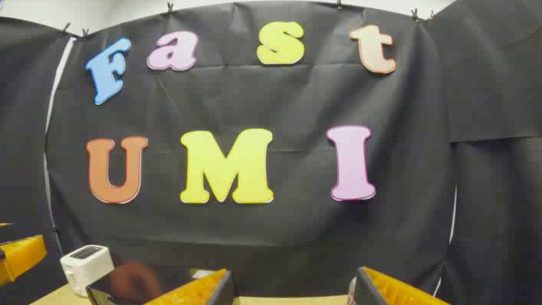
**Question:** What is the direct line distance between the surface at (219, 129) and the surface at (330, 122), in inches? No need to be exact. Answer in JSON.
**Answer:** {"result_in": 17}

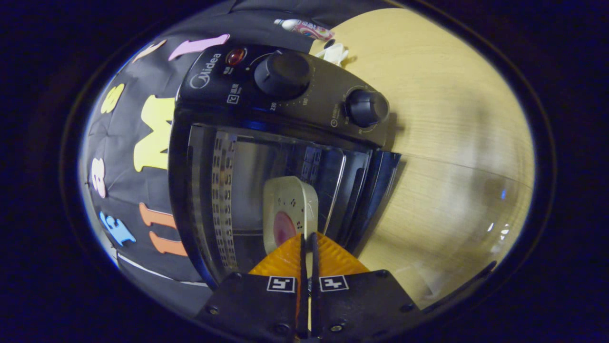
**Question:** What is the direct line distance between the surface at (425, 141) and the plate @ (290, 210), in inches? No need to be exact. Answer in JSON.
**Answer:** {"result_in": 7}

